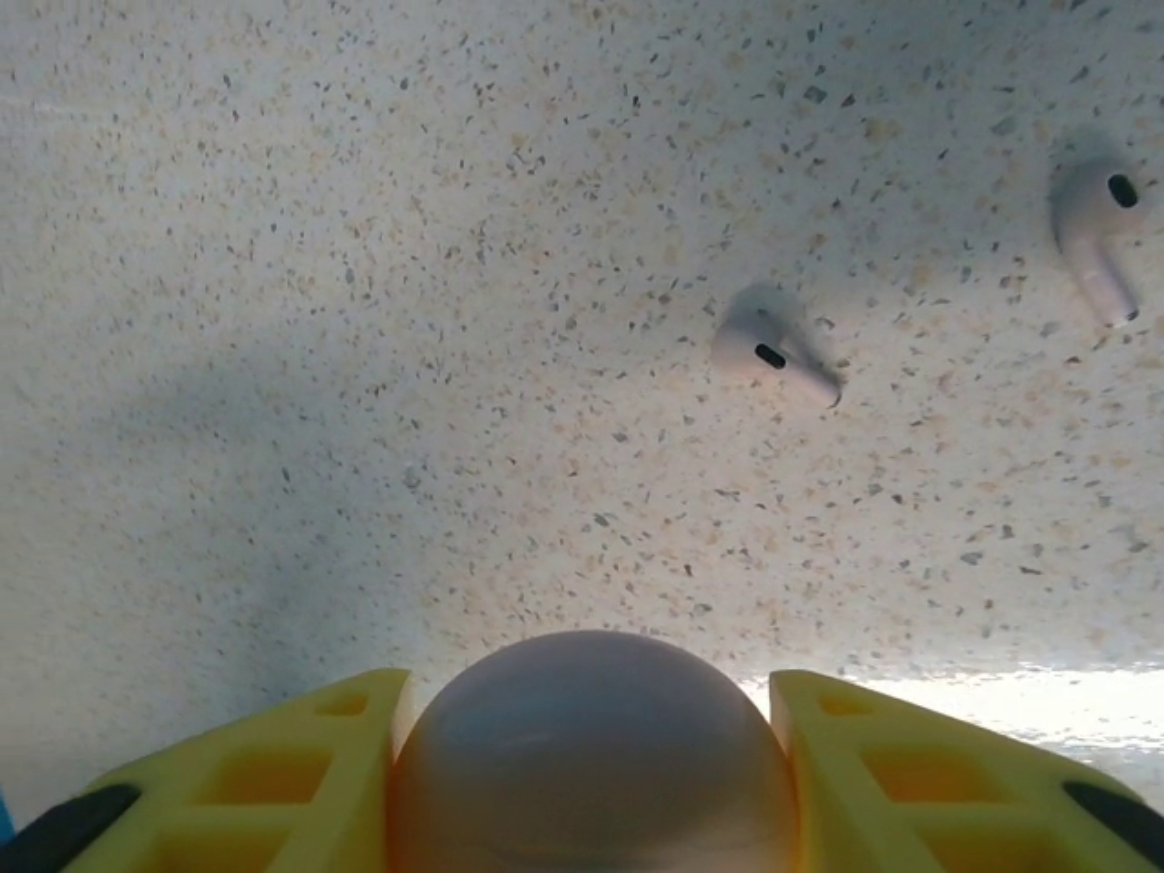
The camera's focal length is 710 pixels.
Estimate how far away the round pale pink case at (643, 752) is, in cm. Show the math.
True span ≈ 4.4 cm
Endpoints: (402, 752), (781, 752)
Apparent span = 781 - 402 = 379 px
Depth = focal length · true span / apparent span = 710 · 4.4 / 379 = 8.2 cm
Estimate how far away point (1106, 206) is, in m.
0.14
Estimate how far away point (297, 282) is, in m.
0.25
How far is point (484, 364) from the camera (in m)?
0.22
